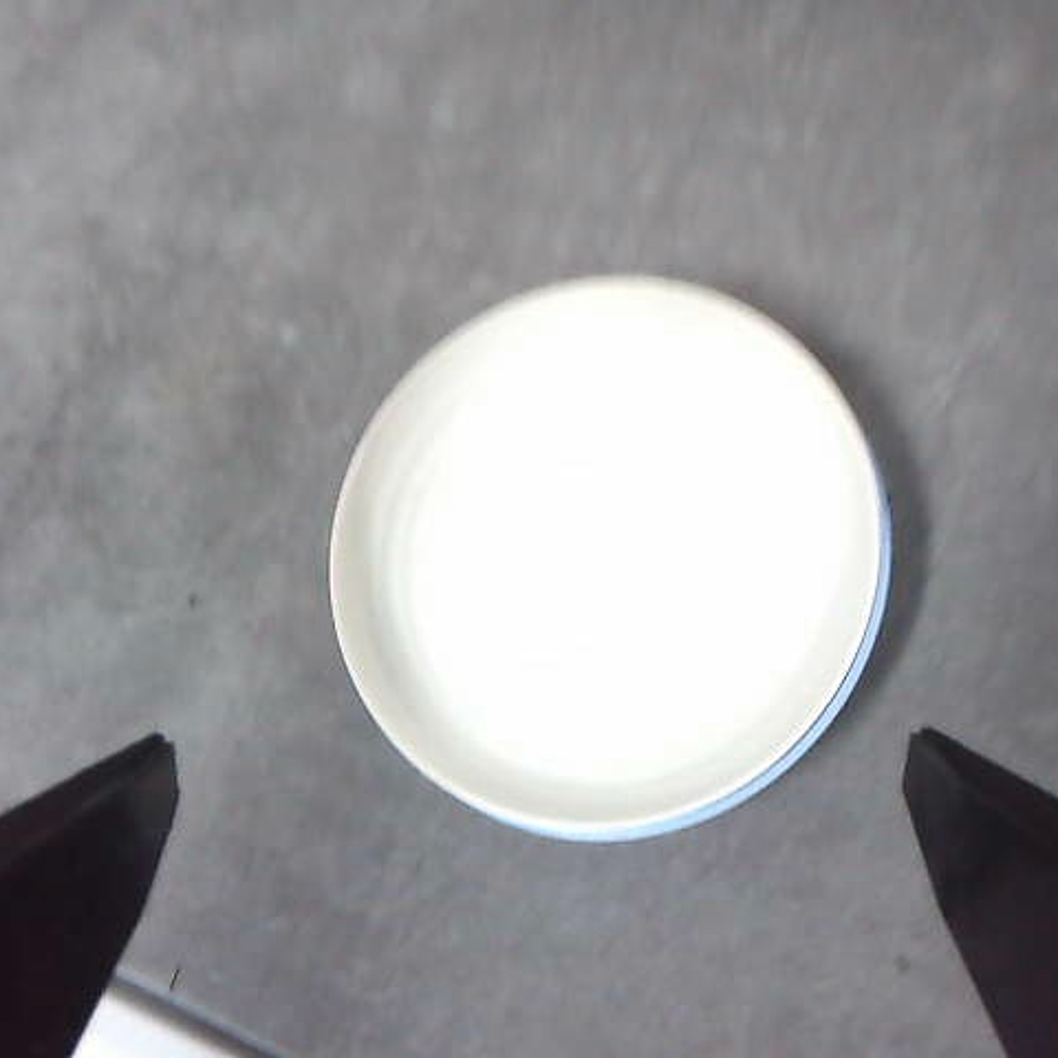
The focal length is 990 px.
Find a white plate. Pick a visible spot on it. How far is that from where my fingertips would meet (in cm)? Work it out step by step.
Where the fingertips would meet: at (548, 764), depth ≈ 12.3 cm
White plate: at (613, 527), depth ≈ 37.9 cm
Ahead = object depth - fingertip depth = 37.9 - 12.3 = 25.6 cm
Right of the fingertips ≈ 2.7 cm
Down from the fingertips ≈ -2.9 cm
Straight-line distance = √(ahead² + right² + down²) = √(25.6² + 2.7² + (-2.9)²) = 25.9 cm
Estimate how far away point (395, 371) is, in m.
0.446
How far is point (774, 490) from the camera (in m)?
0.361
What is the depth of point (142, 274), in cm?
53.0
